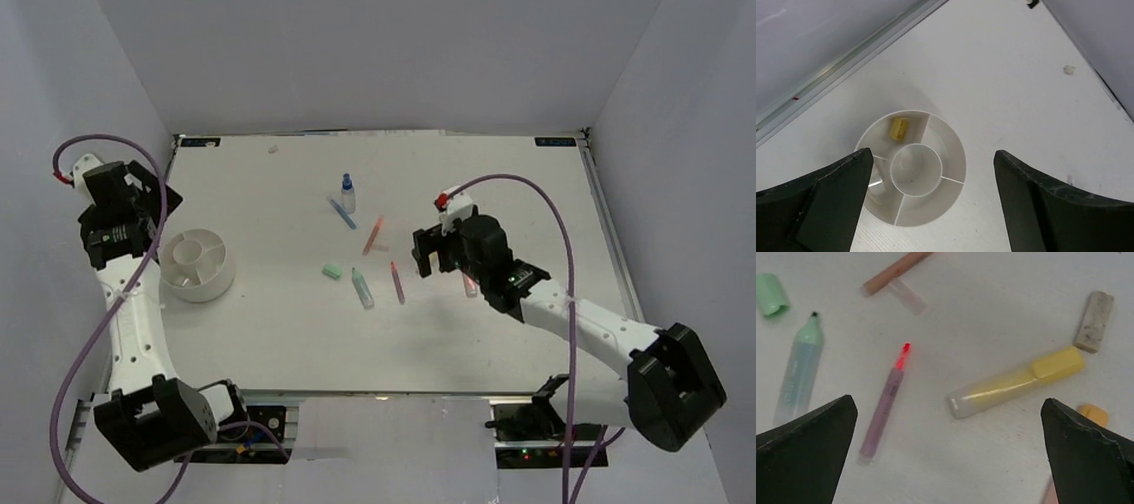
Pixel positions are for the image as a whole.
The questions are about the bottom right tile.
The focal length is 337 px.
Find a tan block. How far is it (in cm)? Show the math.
Location: (1094, 319)
Endpoints: (1081, 317), (1106, 325)
Size in pixels = √((1106 − 1081)² + (325 − 317)²) = 26 px
Physical size ≈ 2.2 cm
Distance from the camera = focal length × physical size / size in pixels = 337 × 2.2 / 26 = 28.5 cm
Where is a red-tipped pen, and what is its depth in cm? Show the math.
Location: (884, 403)
Endpoints: (864, 460), (908, 343)
Size in pixels = √((908 − 864)² + (460 − 343)²) = 125 px
Physical size ≈ 10.5 cm
Distance from the camera = focal length × physical size / size in pixels = 337 × 10.5 / 125 = 28.3 cm
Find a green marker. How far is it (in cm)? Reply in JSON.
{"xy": [800, 368], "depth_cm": 28.5}
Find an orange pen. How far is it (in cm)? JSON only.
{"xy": [913, 256], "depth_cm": 31.2}
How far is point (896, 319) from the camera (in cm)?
30.6
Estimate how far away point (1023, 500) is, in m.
0.268
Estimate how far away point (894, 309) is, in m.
0.308
